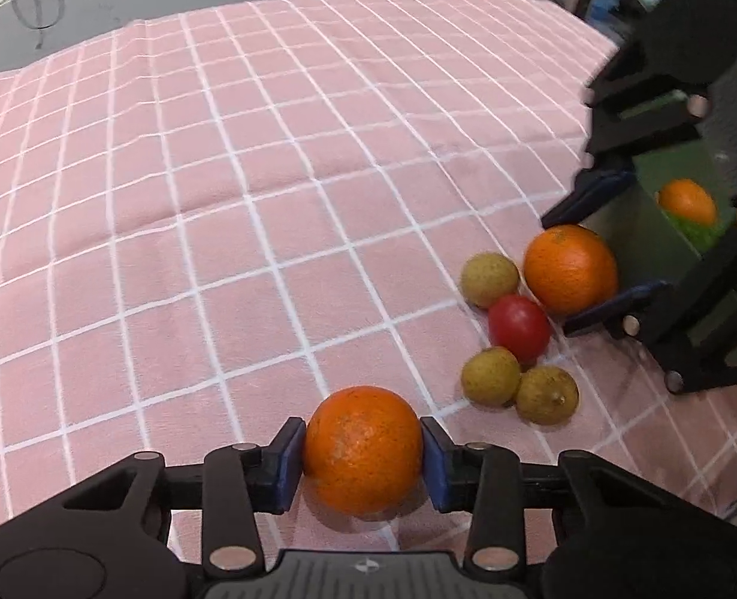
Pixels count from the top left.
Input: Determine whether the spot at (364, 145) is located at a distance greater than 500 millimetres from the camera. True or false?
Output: false
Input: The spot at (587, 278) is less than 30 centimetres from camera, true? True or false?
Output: true
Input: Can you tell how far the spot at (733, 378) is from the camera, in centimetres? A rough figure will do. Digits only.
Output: 10
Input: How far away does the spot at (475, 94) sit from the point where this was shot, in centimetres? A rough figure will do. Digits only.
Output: 32
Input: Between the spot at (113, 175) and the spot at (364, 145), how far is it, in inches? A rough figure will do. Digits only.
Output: 6
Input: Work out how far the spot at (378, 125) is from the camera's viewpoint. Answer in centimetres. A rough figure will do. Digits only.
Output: 28
